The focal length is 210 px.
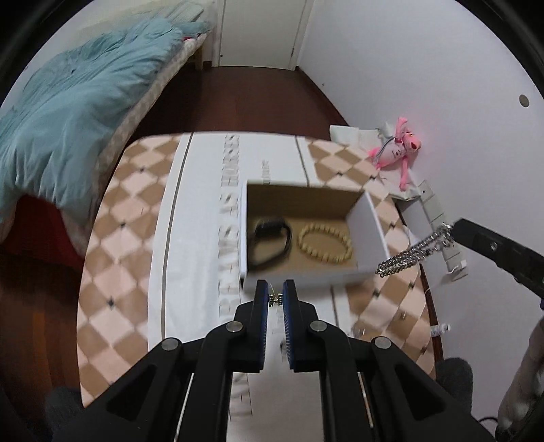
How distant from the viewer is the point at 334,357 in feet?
0.203

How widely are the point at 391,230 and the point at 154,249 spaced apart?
401 millimetres

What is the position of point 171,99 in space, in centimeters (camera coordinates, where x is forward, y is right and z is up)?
(121.8, -78.6, 101.1)

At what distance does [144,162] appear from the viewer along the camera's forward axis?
328mm

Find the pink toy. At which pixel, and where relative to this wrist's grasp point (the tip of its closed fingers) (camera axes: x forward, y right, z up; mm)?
(400, 148), offset (610, 552, 397)

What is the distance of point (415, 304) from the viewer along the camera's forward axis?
282mm

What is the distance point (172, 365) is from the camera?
56mm

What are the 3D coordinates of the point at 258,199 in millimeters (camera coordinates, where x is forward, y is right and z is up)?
(281, -21, 44)

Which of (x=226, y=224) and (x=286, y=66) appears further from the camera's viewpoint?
(x=286, y=66)

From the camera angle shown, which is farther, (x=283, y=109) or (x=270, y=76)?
(x=270, y=76)

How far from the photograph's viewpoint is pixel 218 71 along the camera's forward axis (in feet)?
5.296

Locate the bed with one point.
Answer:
(68, 112)

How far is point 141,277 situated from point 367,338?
0.322m

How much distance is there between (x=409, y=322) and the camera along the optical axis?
10.44 inches

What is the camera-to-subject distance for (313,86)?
1.584m

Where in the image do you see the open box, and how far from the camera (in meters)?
(369, 231), 0.274 meters

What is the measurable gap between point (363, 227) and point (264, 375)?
0.243m

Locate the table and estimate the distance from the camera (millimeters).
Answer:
(112,238), 249 millimeters

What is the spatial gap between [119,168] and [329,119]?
1.473 metres

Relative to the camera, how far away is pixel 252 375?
204mm
